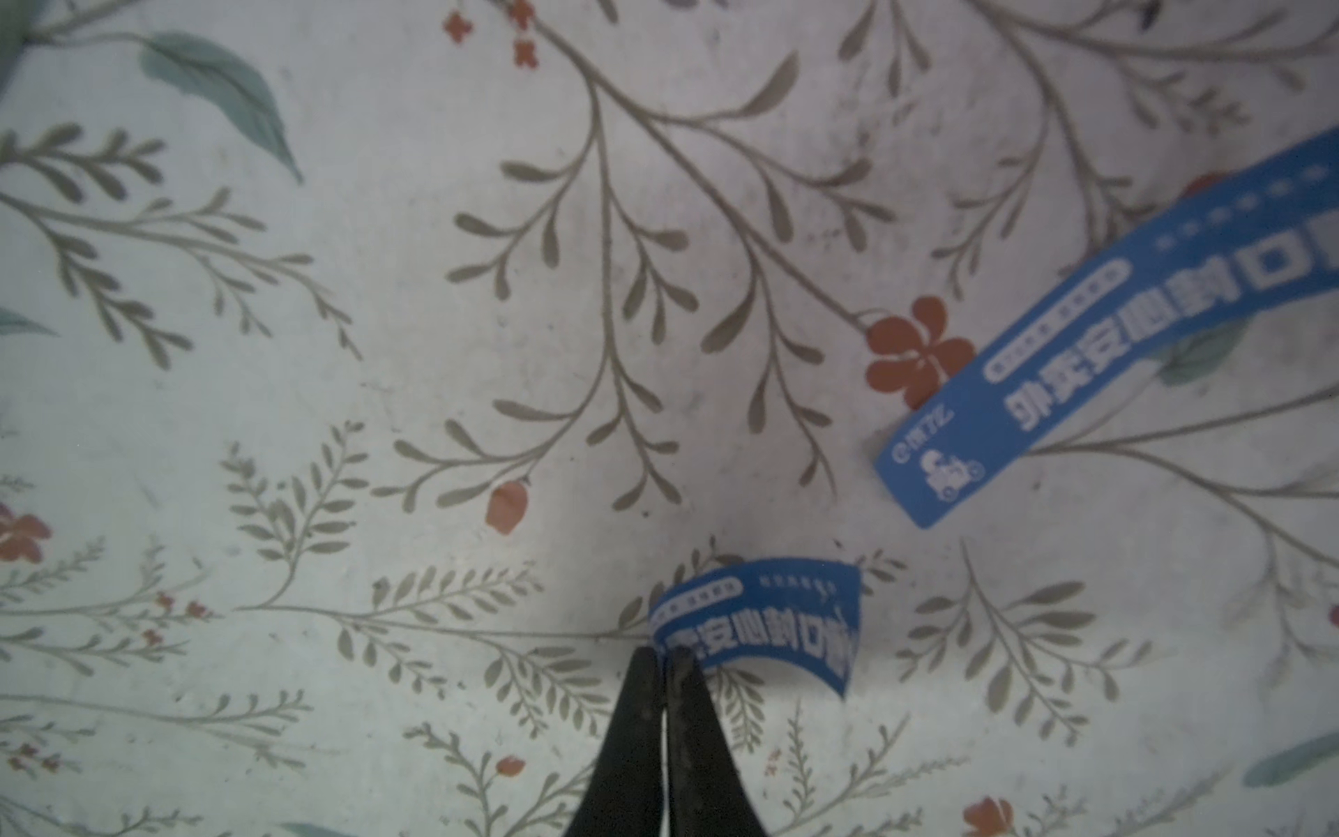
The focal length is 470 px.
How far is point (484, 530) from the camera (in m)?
0.09
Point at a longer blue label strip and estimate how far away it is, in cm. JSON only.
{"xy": [1130, 341], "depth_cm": 8.2}
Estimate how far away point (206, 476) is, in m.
0.09
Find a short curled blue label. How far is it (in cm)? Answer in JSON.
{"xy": [769, 623], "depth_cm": 9.6}
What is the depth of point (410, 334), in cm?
8.4
